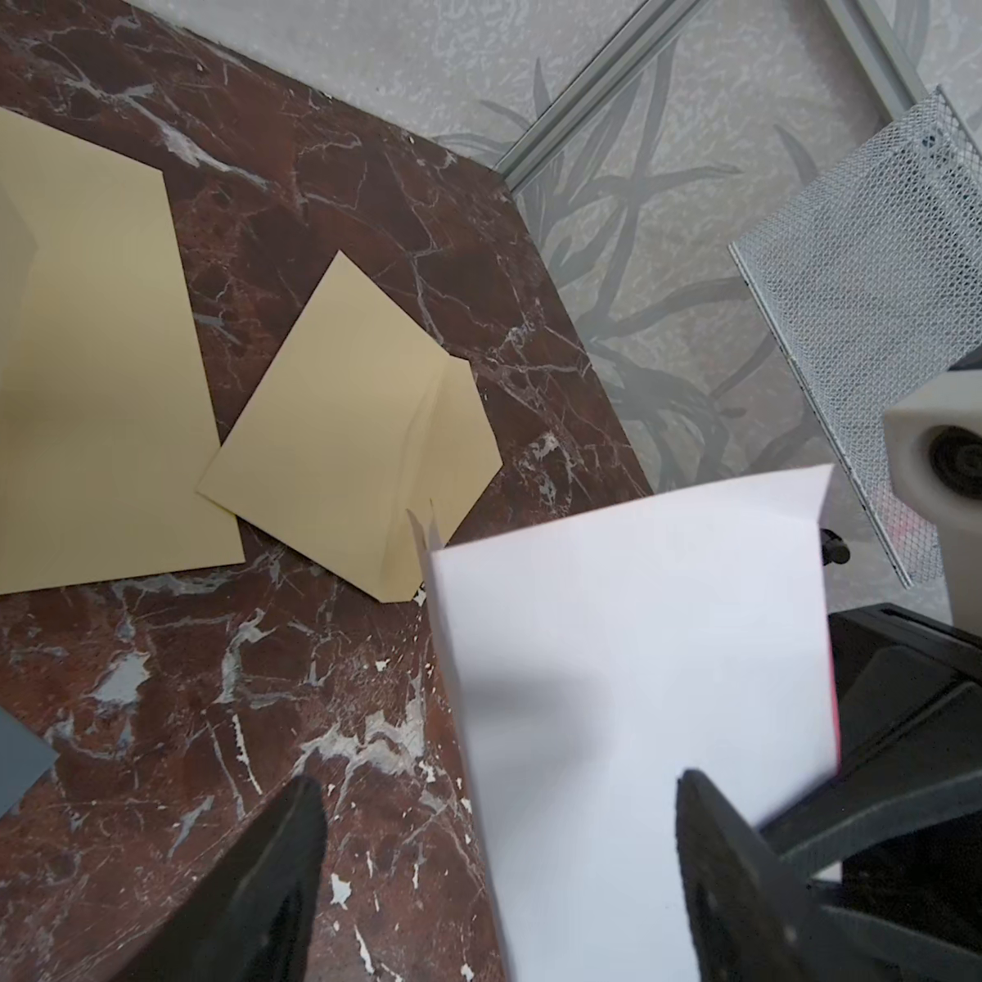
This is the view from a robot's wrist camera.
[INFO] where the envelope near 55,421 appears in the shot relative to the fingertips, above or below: above
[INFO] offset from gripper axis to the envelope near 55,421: 18.5 cm left, 0.8 cm up
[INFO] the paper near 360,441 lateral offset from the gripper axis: 8.9 cm left
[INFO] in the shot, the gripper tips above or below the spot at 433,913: above
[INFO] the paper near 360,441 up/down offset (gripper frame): 4.5 cm down
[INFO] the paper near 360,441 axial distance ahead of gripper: 26.1 cm
